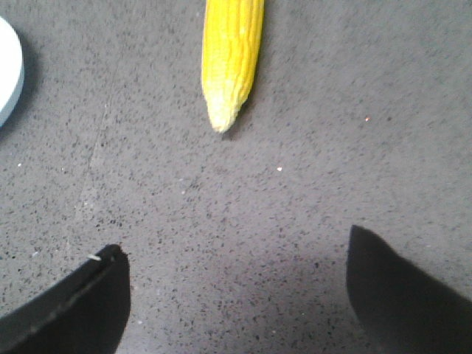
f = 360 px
TCP correction for the corn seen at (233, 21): Left 5 millimeters and up 78 millimeters.
